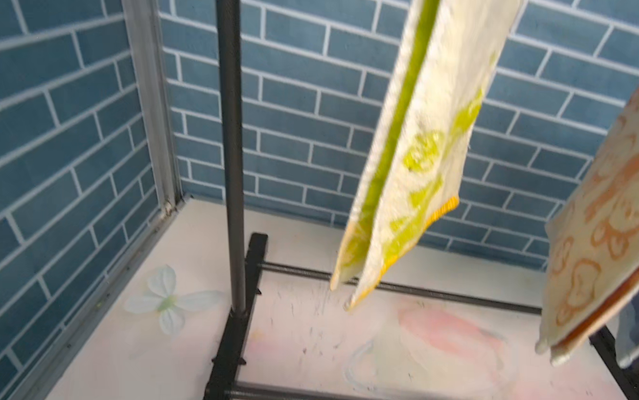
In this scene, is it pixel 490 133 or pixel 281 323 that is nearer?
pixel 281 323

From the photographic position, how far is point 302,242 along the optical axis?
0.56 meters

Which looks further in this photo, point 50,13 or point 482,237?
point 482,237

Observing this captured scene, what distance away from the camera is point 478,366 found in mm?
403

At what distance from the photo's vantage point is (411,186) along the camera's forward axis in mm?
189

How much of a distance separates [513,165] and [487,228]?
12.6 cm

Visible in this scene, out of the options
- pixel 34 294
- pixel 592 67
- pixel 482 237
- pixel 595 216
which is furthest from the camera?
pixel 482 237

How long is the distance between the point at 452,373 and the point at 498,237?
0.32 m

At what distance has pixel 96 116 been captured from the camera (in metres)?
0.46

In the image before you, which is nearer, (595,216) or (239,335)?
(595,216)

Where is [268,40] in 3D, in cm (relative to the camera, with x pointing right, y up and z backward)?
(-6.9, 20.4, -48.9)

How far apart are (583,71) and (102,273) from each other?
758mm

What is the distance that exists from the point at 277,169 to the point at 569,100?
47.4 centimetres

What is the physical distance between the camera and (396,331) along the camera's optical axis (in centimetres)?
43.0

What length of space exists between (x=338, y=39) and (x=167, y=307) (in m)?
0.41

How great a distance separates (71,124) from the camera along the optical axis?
420mm

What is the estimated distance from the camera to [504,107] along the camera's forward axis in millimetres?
493

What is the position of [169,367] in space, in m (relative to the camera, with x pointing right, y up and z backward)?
(-0.167, -0.177, -0.358)

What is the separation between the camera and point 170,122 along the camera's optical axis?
572 millimetres

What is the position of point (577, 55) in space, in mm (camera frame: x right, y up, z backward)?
(363, 187, -451)

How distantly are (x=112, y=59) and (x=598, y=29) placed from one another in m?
0.65

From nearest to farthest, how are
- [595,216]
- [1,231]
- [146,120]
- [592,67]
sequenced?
[595,216], [1,231], [592,67], [146,120]

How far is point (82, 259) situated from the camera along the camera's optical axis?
458 mm
